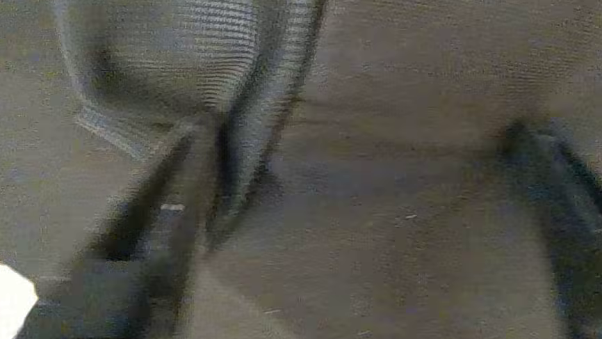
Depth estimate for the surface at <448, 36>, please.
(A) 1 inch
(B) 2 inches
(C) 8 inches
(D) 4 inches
(D)
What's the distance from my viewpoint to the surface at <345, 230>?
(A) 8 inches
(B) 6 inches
(B)
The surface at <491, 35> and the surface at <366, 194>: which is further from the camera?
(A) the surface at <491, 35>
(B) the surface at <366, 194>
(B)
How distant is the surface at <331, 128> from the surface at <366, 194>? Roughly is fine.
1 inch
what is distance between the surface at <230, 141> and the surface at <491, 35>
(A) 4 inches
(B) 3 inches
(B)
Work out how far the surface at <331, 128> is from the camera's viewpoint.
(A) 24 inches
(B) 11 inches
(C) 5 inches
(C)
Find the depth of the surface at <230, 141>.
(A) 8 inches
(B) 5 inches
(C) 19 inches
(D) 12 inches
(B)
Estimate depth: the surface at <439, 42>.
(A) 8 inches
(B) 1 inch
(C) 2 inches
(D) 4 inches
(D)
